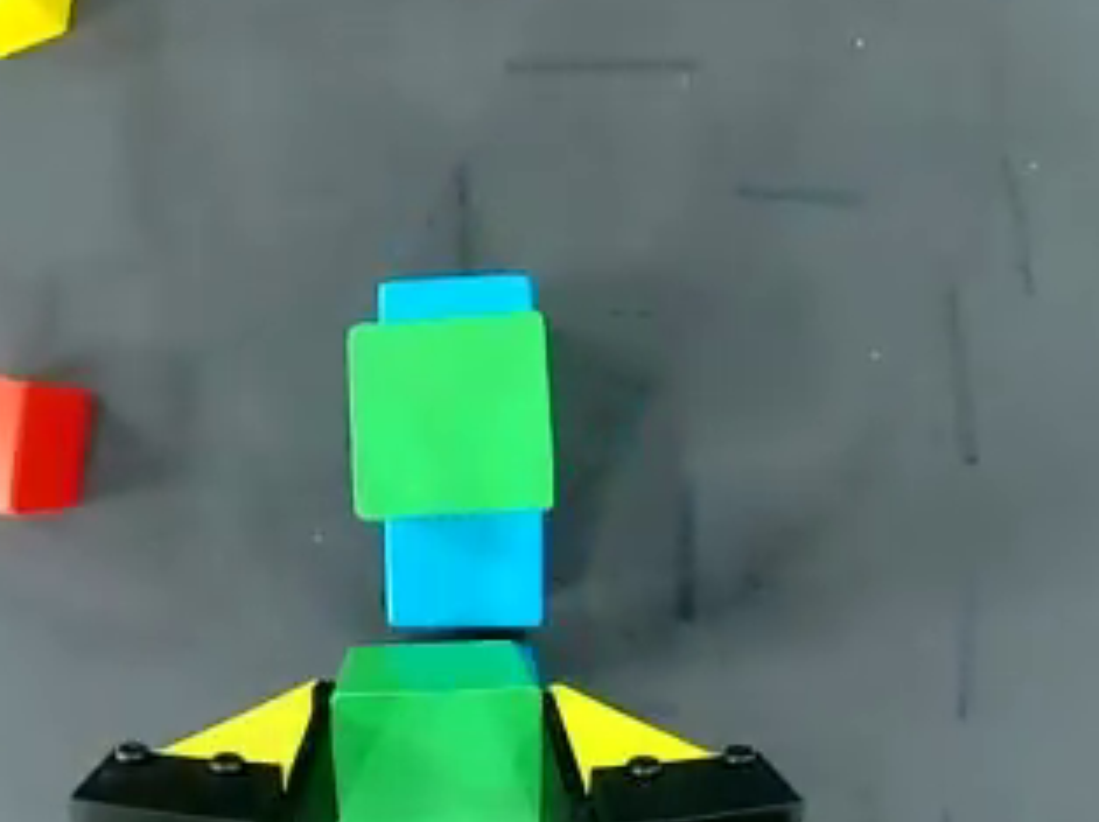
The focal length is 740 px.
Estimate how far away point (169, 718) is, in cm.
16.7
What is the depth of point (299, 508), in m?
0.168
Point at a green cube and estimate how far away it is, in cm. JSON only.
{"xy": [453, 390], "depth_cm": 10.9}
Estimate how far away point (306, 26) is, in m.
0.175
